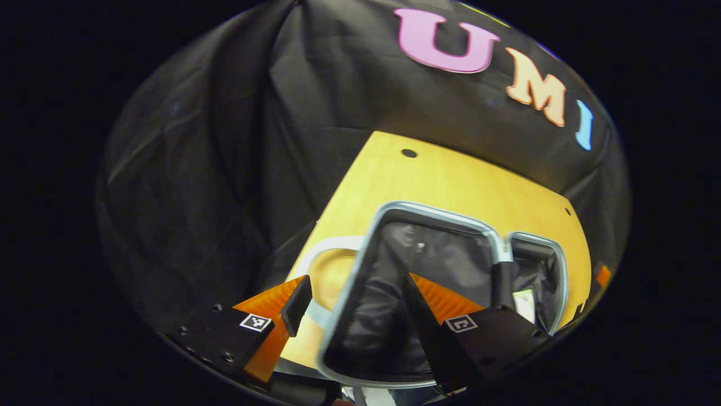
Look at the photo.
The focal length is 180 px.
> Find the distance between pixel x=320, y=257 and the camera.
259 mm
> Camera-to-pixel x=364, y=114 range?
538 mm
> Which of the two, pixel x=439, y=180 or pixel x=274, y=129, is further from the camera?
pixel x=274, y=129
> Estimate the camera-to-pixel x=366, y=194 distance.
378 mm
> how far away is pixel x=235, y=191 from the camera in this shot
455 mm
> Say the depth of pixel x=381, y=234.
262 mm
